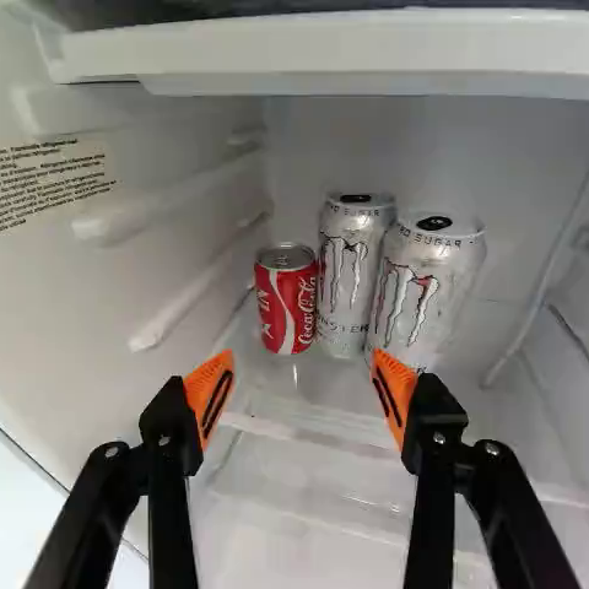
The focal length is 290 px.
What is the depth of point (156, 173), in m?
0.201
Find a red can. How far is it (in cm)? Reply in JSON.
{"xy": [286, 269], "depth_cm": 24.6}
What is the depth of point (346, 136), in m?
0.338
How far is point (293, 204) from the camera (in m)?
0.397
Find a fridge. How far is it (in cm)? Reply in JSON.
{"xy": [92, 201], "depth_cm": 15.9}
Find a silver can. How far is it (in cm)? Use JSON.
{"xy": [433, 252], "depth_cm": 18.1}
